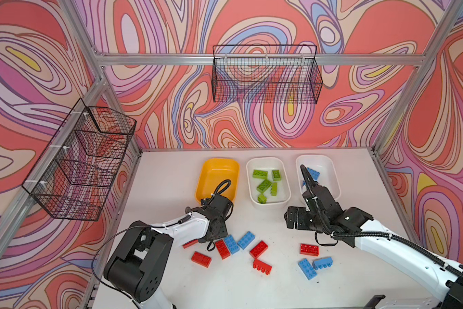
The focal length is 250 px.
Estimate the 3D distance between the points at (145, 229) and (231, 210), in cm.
34.0
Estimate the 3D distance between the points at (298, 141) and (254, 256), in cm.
63.4
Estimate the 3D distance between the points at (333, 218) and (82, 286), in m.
0.846
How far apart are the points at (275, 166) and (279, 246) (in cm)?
36.2
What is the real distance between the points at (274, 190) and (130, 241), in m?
0.679
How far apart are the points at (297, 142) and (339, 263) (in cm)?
62.1
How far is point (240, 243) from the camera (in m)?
0.912
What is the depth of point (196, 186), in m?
1.022
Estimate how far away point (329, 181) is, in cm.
111.7
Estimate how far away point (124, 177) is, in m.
1.168
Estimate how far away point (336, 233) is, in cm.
57.8
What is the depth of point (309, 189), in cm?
62.3
